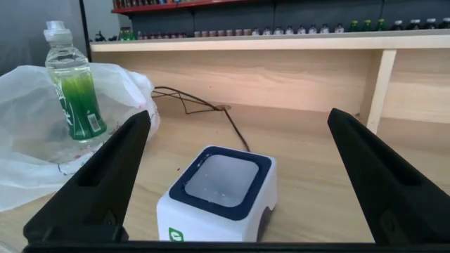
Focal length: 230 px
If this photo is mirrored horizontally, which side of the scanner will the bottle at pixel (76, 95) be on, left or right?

right

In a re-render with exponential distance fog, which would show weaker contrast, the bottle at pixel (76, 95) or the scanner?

the bottle

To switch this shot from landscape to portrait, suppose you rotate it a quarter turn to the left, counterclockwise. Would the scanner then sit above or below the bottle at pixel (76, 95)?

above

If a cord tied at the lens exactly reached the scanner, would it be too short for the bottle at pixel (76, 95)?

yes

